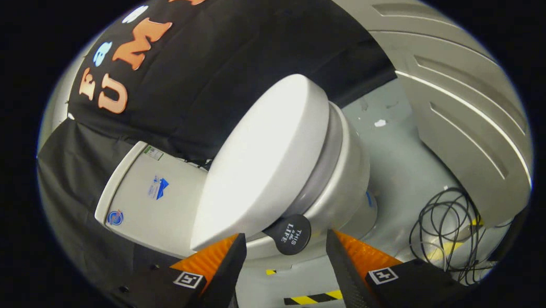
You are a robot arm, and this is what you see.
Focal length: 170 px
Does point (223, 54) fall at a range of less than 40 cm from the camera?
No
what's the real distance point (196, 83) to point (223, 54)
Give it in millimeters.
Roughly 222 mm
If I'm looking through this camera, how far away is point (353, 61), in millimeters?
Roughly 574 mm
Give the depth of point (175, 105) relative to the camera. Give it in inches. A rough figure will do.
Roughly 33 in
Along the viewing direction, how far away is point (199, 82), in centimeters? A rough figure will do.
Roughly 74 cm
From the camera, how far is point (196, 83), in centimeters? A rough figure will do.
Roughly 75 cm
